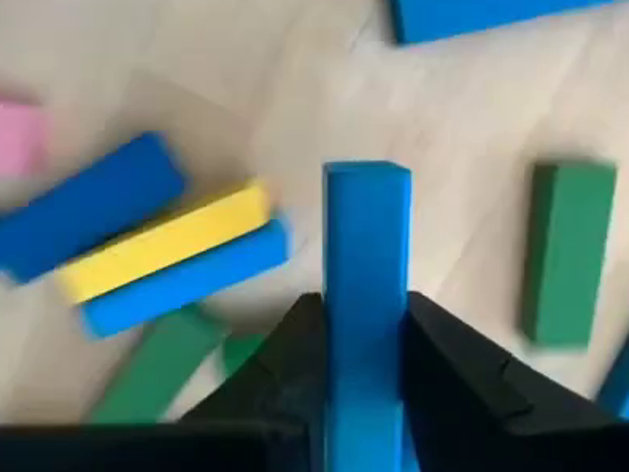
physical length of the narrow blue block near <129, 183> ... 0.071 metres.
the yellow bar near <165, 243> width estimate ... 0.014 metres.
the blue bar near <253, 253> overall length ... 0.075 metres.
